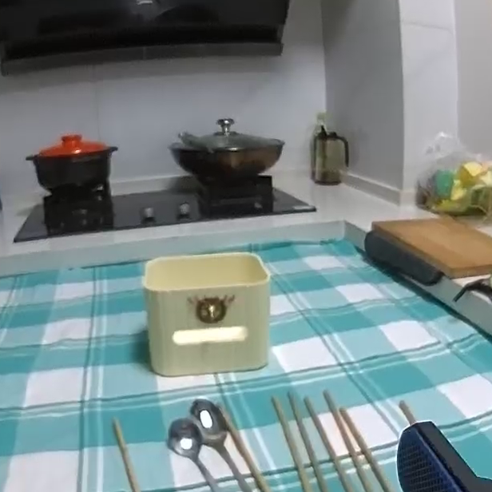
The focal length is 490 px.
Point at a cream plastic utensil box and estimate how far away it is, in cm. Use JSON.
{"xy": [208, 305], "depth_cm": 60.4}
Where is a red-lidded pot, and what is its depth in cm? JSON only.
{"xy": [74, 164], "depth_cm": 119.5}
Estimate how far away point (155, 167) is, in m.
1.580
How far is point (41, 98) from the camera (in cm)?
143.2
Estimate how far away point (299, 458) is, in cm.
46.8
